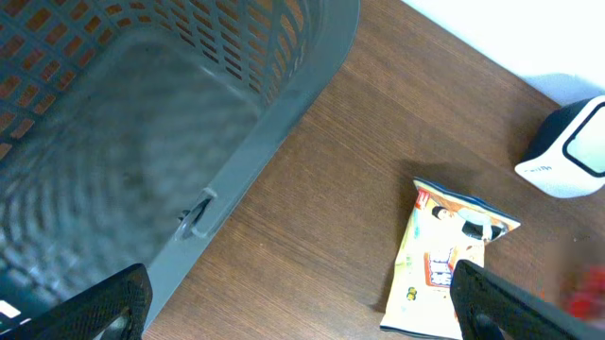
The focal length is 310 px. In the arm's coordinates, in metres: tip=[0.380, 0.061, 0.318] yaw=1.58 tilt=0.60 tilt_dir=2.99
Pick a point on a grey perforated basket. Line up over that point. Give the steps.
Grey perforated basket: pixel (161, 89)
Where the gripper would land: (276, 227)
Gap right in the image ≈ -0.153 m
Gap up in the image ≈ 0.174 m
Image right, in the arm's axes = (cos(yaw), sin(yaw)) = (cos(1.58), sin(1.58)) = (-0.009, 1.000)
Image up, in the arm's axes = (-sin(yaw), cos(yaw)) = (-1.000, -0.009)
Move = gap right × image right + gap up × image up = -0.153 × (-0.009, 1.000) + 0.174 × (-1.000, -0.009) = (-0.173, -0.155) m
Target = tip + move = (0.380, 0.061) + (-0.173, -0.155) = (0.207, -0.094) m
Distance to move = √((-0.173)² + (-0.155)²) = 0.232 m
Lined up already (within 0.02 m)? 0.232 ≥ 0.02, so no
